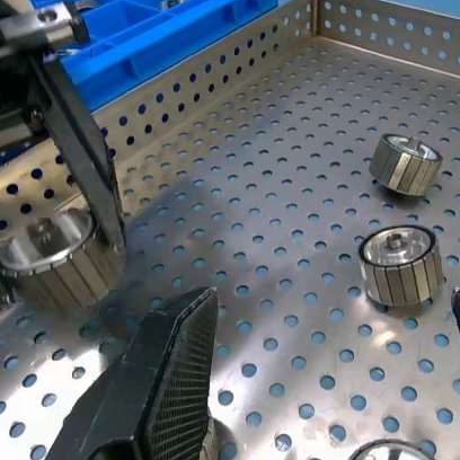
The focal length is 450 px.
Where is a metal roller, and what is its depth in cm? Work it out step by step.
Position in the image: (405, 164)
Opposite edges: (376, 150), (432, 178)
Apparent size = sqrt((432 - 376)**2 + (178 - 150)**2) = 63 px
True size ~ 3.4 cm
Distance = focal length * true size / apparent size = 450 * 3.4 / 63 = 24.3 cm
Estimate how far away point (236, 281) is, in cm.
22.7
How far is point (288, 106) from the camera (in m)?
0.33
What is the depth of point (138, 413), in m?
0.06
